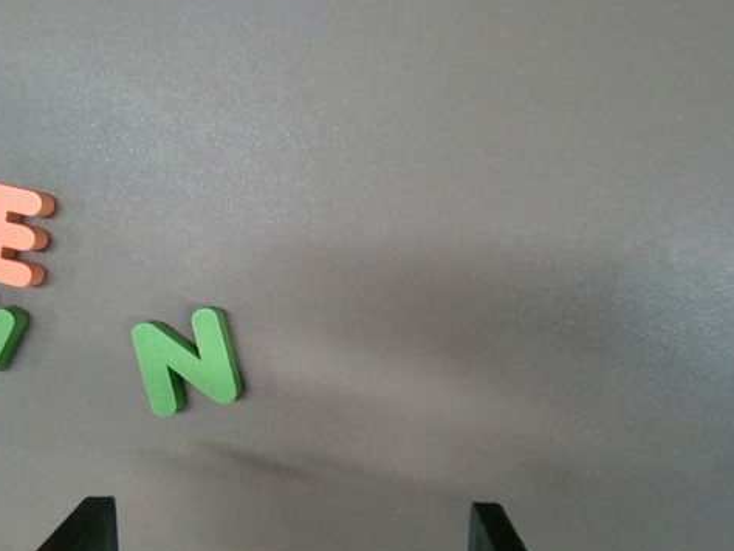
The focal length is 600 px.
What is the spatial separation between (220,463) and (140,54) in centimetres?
13.5

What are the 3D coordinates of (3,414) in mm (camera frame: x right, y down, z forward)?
(-125, 48, 197)

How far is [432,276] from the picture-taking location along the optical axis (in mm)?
192

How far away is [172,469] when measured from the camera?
19.8 centimetres

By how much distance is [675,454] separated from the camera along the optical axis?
0.645ft

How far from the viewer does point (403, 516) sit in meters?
0.20

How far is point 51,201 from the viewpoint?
0.619 feet

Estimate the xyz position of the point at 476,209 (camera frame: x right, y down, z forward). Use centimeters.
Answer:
(3.4, -2.0, 19.0)

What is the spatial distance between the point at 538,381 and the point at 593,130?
0.08 meters

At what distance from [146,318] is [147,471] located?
0.05m

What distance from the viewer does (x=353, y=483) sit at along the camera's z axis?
19.8cm

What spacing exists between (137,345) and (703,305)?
180 mm

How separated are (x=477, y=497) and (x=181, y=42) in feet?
0.57

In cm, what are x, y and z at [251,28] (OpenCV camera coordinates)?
(-3.6, -7.6, 18.6)

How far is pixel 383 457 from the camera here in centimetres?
19.7

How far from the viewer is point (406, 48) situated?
0.19 meters

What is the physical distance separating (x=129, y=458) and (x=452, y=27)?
0.17m

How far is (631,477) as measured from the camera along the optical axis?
0.648 feet
